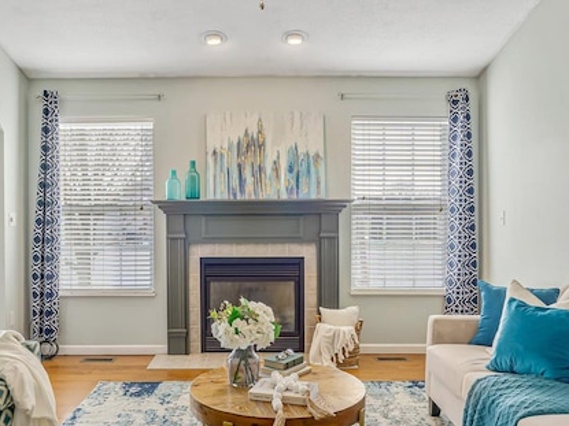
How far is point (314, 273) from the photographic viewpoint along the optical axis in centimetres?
536

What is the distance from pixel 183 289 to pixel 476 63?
3313 millimetres

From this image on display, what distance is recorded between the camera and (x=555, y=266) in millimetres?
4143

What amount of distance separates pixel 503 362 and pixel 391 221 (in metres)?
2.60

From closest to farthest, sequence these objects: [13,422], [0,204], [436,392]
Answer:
[13,422]
[436,392]
[0,204]

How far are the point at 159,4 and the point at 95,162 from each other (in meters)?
1.78

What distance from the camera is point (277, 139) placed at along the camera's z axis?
539cm

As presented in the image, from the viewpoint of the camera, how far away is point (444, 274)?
555cm

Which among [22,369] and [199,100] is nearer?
[22,369]

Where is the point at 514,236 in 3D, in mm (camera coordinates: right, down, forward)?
(1849, 189, 4825)

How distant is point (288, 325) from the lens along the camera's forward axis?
17.8 feet

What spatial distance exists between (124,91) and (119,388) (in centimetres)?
270

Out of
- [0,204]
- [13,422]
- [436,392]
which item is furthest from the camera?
[0,204]

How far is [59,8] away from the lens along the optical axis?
4.26m

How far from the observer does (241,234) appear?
532 centimetres

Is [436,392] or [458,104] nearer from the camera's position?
[436,392]

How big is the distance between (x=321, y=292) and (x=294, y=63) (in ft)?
6.78

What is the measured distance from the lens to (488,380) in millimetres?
2935

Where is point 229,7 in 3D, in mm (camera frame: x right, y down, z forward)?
(-412, -1532, 4376)

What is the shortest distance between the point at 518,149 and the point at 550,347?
220 centimetres

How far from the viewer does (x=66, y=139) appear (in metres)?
5.43

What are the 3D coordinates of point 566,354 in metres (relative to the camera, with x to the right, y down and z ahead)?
(1.37, 0.69, 2.92)
